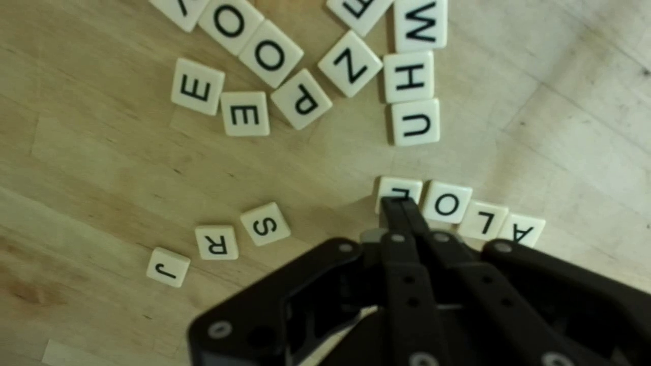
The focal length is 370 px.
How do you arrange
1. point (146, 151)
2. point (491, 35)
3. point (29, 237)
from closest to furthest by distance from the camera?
point (491, 35), point (146, 151), point (29, 237)

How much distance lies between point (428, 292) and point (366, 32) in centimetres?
9.6

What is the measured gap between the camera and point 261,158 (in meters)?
0.167

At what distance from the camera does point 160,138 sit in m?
0.164

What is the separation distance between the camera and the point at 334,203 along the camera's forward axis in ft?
0.574

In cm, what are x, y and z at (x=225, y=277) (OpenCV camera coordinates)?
(-5.5, 4.9, 19.7)

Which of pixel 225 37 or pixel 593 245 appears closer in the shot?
pixel 225 37

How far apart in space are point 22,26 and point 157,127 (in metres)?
0.061

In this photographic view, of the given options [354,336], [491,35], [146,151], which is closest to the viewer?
[354,336]

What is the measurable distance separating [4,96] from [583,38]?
23.5cm

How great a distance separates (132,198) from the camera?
178mm

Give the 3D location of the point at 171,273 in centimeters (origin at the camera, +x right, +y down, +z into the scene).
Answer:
(-8.0, 4.5, 19.1)

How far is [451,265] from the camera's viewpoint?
4.19 inches

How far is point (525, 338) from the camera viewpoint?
7.4 centimetres

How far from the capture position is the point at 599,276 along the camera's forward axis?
0.349 feet

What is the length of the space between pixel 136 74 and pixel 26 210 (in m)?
0.096

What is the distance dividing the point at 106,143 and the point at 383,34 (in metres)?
0.129

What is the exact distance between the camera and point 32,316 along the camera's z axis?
216 millimetres

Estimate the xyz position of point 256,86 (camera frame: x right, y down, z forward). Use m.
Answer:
(-0.029, -0.040, 0.153)

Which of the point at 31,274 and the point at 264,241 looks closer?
the point at 264,241

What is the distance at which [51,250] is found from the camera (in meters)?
0.194

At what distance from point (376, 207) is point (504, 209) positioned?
0.192ft

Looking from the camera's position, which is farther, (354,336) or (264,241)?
(264,241)
